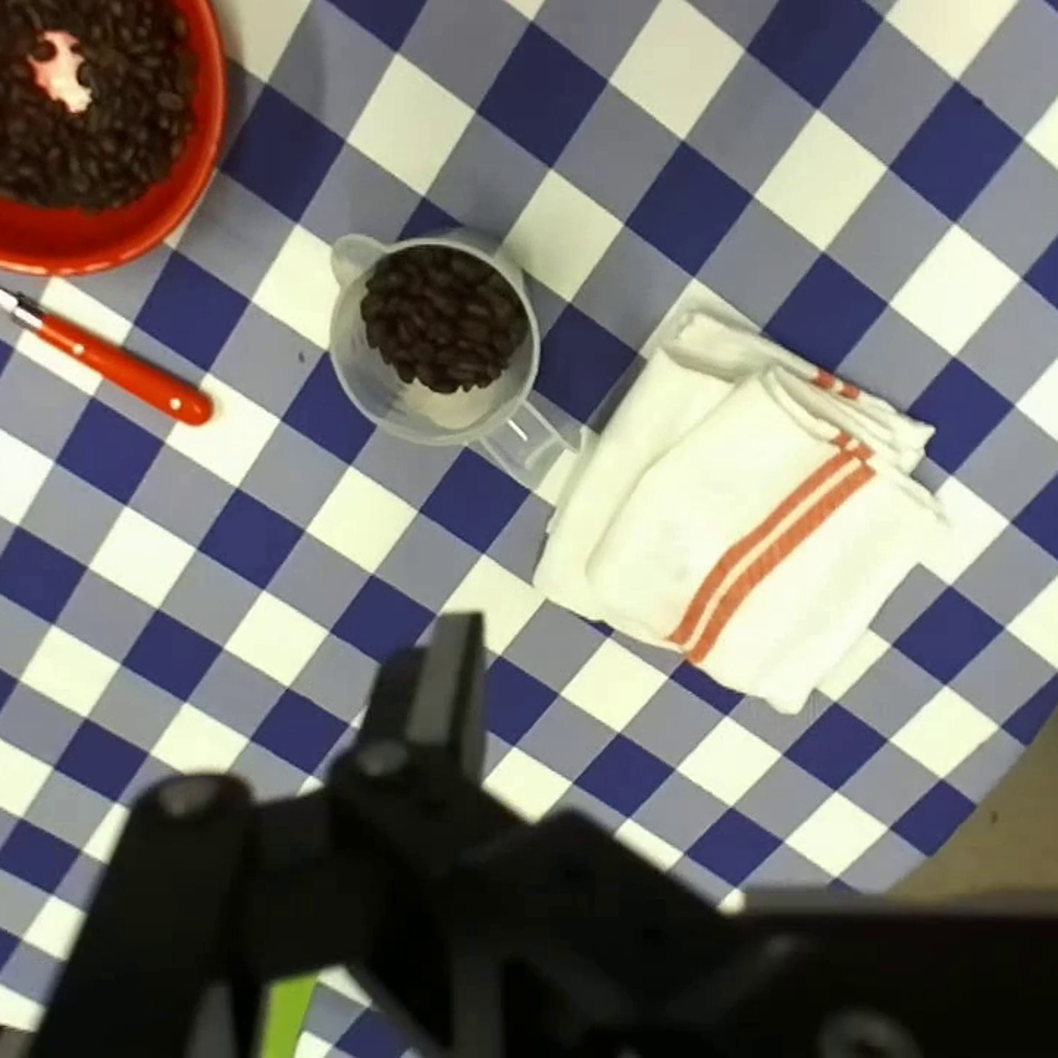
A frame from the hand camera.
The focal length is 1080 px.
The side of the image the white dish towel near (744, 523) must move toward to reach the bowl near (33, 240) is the left.
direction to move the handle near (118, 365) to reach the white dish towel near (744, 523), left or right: right
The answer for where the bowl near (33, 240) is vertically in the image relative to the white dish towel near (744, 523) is up.
